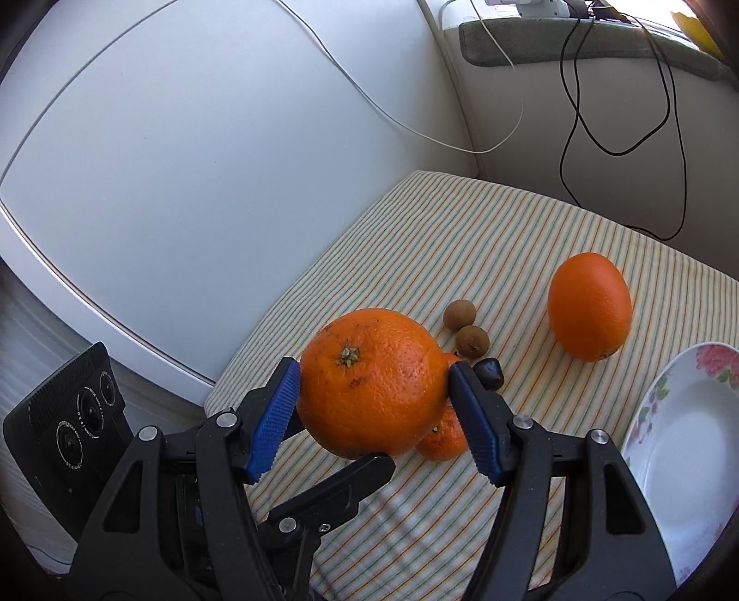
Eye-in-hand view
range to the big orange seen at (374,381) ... 98 mm
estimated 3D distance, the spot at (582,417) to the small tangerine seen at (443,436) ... 100 mm
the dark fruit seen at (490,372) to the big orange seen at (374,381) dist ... 113 mm
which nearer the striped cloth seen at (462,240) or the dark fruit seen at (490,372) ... The dark fruit
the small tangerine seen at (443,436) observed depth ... 151 mm
